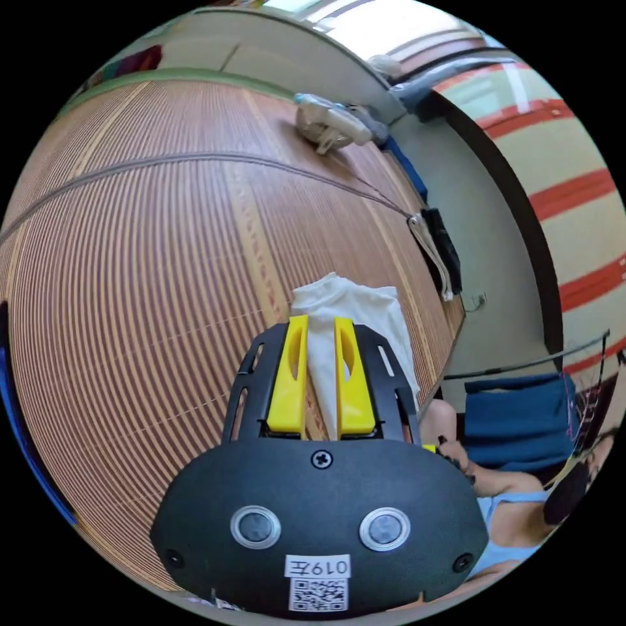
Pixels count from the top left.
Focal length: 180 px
At what distance from the camera does the point at <186, 188> appear (centimeters)?
Answer:
33.2 cm.
The point at <343, 261> is how far from the camera (centimeters)?
Answer:
62.5 cm.
What is the true 3D distance from the point at <436, 297> to the point at <436, 171> (centimeters)?
Answer:
218.7 cm.
What's the z-distance of the point at <169, 366> from the camera (centimeters)?
Answer:
25.9 cm.
How far away from the viewer does the point at <448, 315> sit (centimeters)?
Answer:
142.3 cm.
What's the camera depth reading for the point at <383, 210> (centimeters)?
Answer:
102.8 cm.
